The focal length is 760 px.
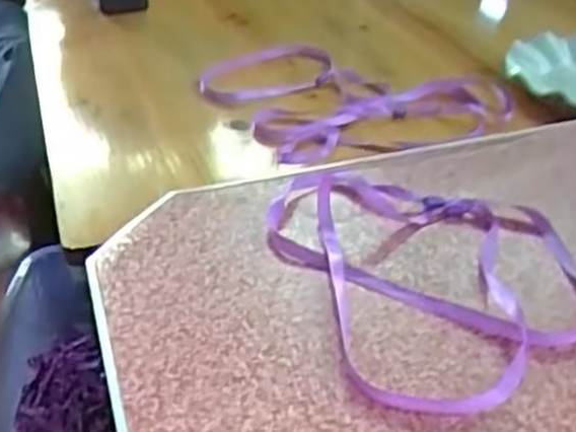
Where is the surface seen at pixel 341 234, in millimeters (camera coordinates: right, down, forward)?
(35, 12, 500)

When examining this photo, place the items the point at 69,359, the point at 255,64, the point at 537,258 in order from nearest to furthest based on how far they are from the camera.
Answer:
the point at 537,258
the point at 255,64
the point at 69,359

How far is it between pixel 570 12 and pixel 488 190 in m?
0.88

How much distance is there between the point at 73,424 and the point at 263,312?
2.578 feet

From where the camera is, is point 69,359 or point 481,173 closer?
point 481,173

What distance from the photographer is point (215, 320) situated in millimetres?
438

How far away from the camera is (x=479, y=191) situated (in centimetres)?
55.0

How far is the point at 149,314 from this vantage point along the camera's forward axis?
0.45m

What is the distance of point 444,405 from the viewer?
1.249 ft

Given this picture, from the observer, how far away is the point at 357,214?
51.9 cm

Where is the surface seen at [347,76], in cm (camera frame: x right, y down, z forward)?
(5.7, -13.5, 73.7)

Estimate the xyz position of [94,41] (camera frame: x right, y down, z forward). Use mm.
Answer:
(-218, -197, 866)

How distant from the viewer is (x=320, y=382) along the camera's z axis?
1.300 feet

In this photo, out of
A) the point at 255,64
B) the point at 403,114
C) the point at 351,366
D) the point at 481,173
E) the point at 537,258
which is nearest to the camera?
the point at 351,366

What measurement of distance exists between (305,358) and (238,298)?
6.2cm

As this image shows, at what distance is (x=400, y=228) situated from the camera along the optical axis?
20.00 inches

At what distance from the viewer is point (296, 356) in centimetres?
41.4

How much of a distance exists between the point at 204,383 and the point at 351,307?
0.10 metres

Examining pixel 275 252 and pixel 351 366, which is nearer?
pixel 351 366

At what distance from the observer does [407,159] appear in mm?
564

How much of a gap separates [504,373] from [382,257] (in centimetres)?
12.0

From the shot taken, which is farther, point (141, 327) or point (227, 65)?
point (227, 65)

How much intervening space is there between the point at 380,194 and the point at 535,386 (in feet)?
0.62
